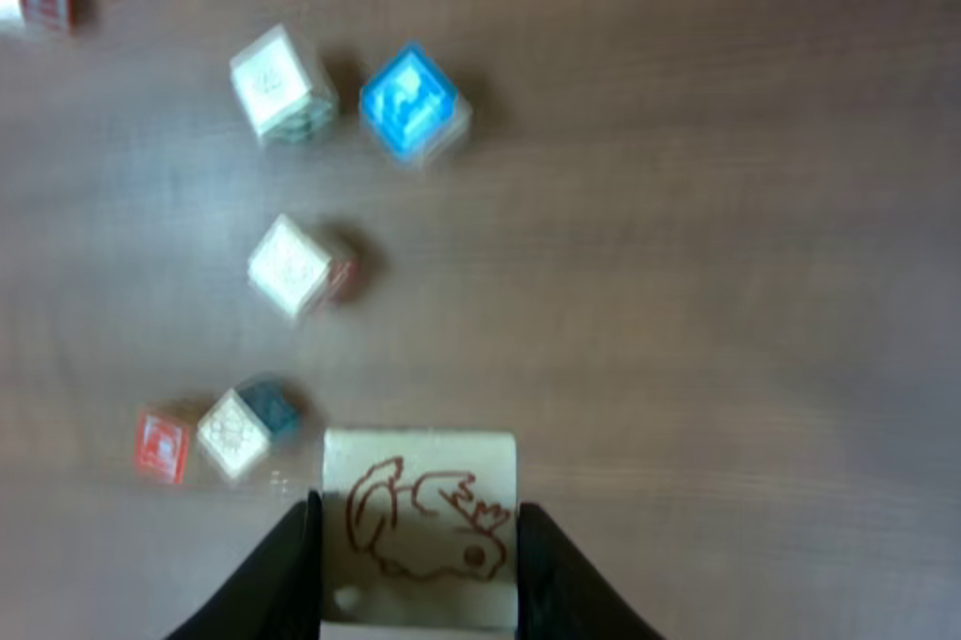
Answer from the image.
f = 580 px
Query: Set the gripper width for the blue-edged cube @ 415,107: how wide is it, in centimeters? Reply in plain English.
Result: The span of the blue-edged cube @ 415,107 from edge to edge is 4.1 cm.
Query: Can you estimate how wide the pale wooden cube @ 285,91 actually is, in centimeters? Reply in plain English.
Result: The span of the pale wooden cube @ 285,91 from edge to edge is 3.9 cm.
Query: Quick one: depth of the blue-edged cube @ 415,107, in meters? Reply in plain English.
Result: Seen from the camera, the blue-edged cube @ 415,107 lies at a depth of 0.227 m.
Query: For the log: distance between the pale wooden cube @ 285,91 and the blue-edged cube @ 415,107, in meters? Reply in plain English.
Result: The Euclidean distance from the pale wooden cube @ 285,91 to the blue-edged cube @ 415,107 measures 0.057 m.
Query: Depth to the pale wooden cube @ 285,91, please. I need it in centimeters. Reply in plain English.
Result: The camera is separated from the pale wooden cube @ 285,91 by 24.0 cm.
